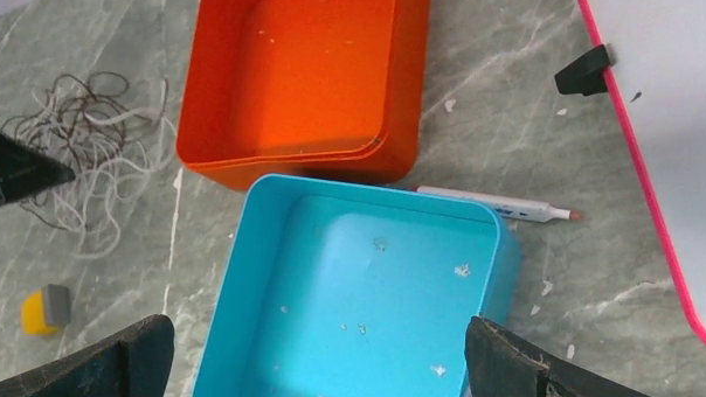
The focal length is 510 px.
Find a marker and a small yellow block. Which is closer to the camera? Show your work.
Marker: at (530, 210), depth ≈ 31.6 cm
Small yellow block: at (48, 304), depth ≈ 51.3 cm
Depths: 31.6 < 51.3
Closer: marker
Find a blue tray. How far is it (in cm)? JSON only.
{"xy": [367, 265], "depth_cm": 37.1}
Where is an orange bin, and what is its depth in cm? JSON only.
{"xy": [305, 70], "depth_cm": 43.0}
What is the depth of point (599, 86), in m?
0.30
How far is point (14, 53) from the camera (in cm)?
67.5
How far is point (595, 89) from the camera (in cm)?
30.5
